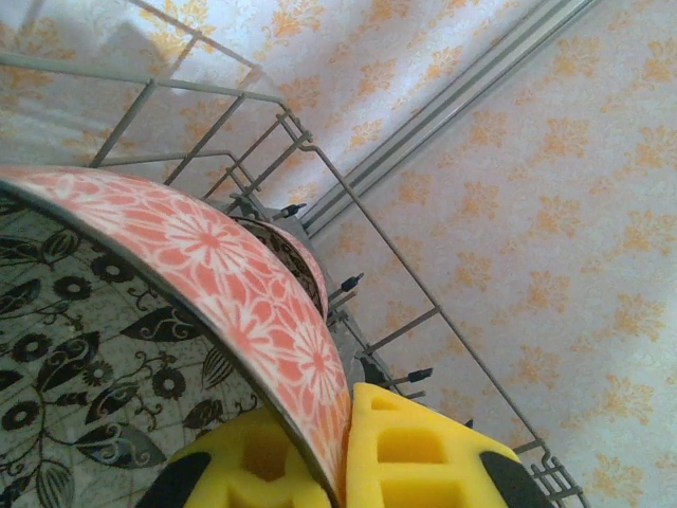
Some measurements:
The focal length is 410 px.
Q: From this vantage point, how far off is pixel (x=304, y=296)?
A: 0.083 m
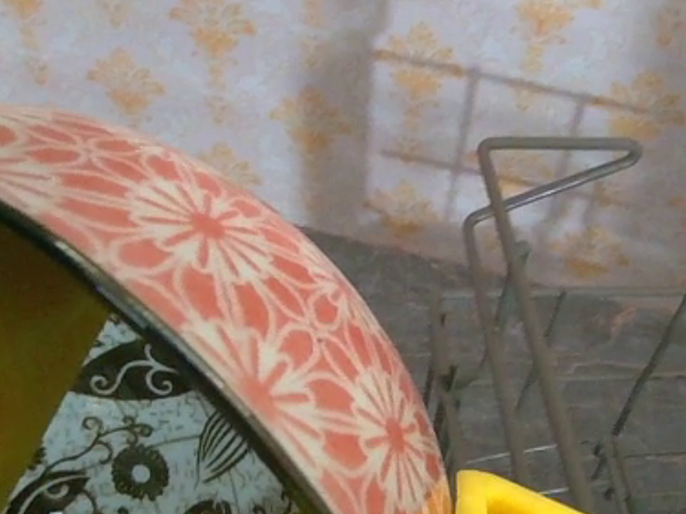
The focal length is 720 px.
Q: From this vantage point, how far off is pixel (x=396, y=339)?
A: 0.497 m
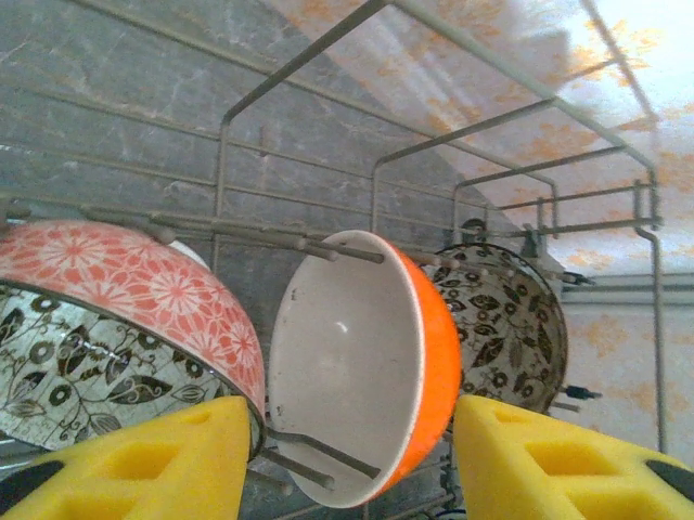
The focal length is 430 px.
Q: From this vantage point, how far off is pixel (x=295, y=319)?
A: 0.238 m
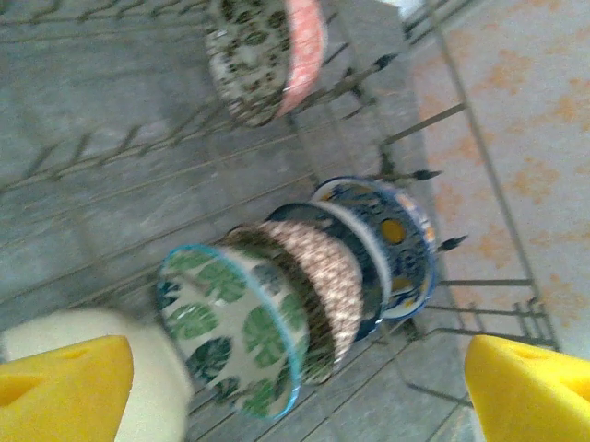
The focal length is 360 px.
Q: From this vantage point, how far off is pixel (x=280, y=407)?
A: 0.215 m
